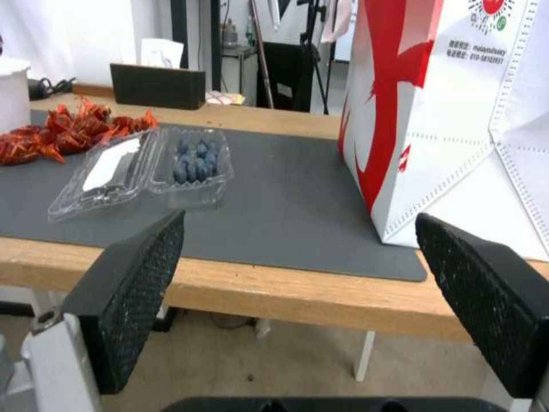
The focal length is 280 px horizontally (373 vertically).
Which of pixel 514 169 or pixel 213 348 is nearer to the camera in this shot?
pixel 514 169

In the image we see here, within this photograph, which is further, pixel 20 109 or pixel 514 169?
pixel 20 109

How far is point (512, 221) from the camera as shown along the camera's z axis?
29.4 centimetres

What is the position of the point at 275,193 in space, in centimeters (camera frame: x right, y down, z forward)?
(-0.1, -1.3, 40.5)

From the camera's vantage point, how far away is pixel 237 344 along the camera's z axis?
3.988 feet

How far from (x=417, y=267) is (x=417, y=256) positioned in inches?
0.76

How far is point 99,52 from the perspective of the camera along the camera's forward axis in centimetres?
80.9

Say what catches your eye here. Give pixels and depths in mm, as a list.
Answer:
- takeout container (194, 163): 422 mm
- red-and-white takeout bag (452, 121): 268 mm

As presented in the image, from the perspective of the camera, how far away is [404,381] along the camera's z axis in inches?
45.32

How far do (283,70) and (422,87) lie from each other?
2.650 meters

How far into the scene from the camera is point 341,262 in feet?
0.948

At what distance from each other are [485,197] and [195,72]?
2.250ft

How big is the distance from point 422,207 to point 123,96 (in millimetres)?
770

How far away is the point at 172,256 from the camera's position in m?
0.111

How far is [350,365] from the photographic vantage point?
1190 mm

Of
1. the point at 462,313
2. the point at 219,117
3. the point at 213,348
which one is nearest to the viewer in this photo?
the point at 462,313

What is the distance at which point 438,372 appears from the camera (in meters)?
1.202

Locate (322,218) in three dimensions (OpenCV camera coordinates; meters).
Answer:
(0.059, 0.012, 0.357)
